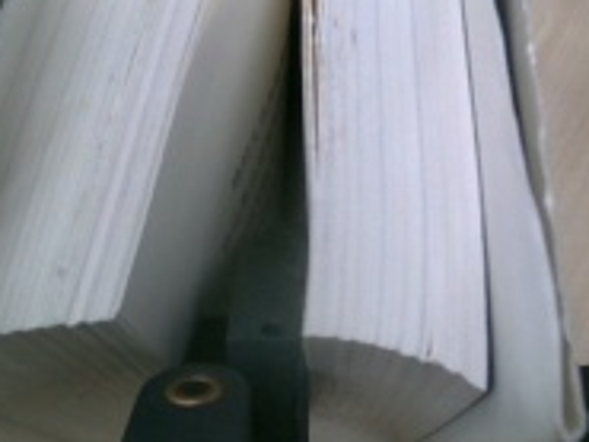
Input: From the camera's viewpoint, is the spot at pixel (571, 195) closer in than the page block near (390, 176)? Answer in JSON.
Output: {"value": false}
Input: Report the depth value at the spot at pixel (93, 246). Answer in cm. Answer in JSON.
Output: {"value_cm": 7.4}
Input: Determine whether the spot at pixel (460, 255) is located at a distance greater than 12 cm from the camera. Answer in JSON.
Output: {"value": false}
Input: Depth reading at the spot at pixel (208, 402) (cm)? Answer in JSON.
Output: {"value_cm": 7.0}
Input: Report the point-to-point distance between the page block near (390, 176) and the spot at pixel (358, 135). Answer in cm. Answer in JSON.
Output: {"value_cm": 0.6}
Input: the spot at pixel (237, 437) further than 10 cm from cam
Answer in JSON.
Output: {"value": false}
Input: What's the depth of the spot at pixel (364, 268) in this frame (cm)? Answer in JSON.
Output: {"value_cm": 7.4}
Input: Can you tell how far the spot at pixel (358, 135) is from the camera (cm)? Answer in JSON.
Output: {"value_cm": 7.9}
